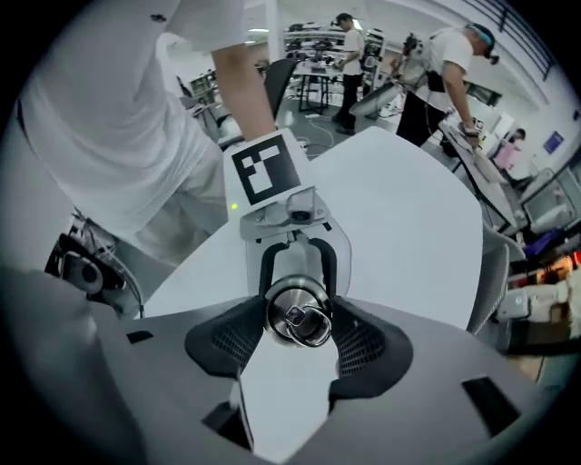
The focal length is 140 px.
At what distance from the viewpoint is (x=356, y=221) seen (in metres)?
0.265

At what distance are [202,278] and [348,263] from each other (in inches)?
9.95

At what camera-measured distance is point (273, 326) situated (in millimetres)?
92

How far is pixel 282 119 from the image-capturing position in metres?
1.798

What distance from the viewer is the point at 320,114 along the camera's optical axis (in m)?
1.836

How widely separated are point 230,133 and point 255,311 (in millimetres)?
1124

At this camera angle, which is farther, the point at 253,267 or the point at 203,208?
the point at 203,208

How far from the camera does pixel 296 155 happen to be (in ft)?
0.366

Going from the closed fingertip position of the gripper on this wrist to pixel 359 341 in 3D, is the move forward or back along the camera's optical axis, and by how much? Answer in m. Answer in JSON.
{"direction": "back", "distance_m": 0.050}

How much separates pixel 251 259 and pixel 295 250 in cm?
11.1

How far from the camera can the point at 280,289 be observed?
3.93 inches

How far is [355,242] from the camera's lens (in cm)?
24.6

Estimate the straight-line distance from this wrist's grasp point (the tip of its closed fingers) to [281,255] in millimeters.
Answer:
139

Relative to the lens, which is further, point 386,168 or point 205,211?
point 205,211

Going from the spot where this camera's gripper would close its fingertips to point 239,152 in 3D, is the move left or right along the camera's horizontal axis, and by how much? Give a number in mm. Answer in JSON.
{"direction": "left", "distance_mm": 45}

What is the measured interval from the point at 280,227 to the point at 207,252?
0.197 metres

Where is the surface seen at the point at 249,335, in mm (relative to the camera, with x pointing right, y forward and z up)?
(-32, 76, -71)

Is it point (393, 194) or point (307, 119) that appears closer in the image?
point (393, 194)

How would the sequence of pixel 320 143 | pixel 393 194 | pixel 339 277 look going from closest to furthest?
pixel 339 277, pixel 393 194, pixel 320 143

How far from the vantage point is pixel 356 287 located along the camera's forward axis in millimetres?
213

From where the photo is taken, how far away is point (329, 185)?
1.002ft

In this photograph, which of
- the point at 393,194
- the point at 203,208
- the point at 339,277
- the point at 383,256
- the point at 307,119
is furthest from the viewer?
the point at 307,119

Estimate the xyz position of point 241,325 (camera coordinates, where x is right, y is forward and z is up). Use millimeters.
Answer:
(-33, 71, -58)

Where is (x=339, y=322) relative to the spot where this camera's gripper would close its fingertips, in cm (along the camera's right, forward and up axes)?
(3.4, -3.1, -0.6)

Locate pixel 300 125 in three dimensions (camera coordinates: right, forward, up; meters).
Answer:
(0.067, 1.681, 1.487)

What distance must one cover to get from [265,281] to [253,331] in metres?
0.064
